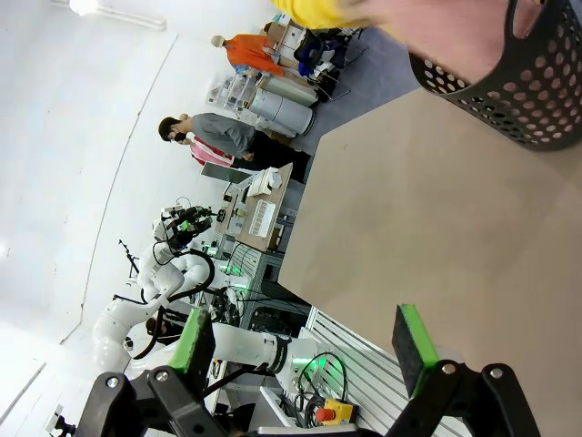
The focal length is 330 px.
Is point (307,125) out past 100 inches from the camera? Yep.
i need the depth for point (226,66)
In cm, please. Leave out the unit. 395.0
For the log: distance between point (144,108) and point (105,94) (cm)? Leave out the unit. 56.1
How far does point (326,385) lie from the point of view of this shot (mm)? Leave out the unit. 949
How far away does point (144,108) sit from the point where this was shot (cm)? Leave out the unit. 363.2
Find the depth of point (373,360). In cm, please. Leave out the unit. 80.2
